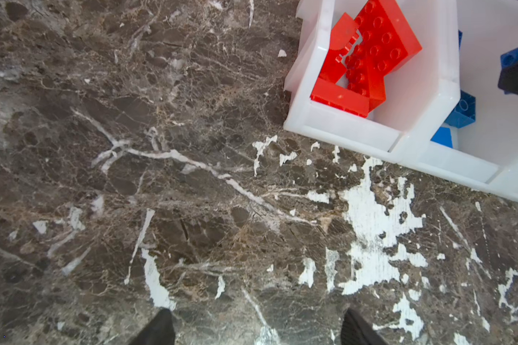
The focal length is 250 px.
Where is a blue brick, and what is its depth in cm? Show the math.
Pixel: (461, 117)
Opposite edges: (456, 127), (473, 96)
Apparent size = √((473 − 456)² + (127 − 96)²) = 35 px
Real size ≈ 3.9 cm
Distance from the camera = focal length × real size ÷ apparent size = 250 × 3.9 ÷ 35 = 27.9 cm
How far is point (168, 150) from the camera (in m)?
0.22
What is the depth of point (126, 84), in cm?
21.8
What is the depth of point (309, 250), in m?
0.23
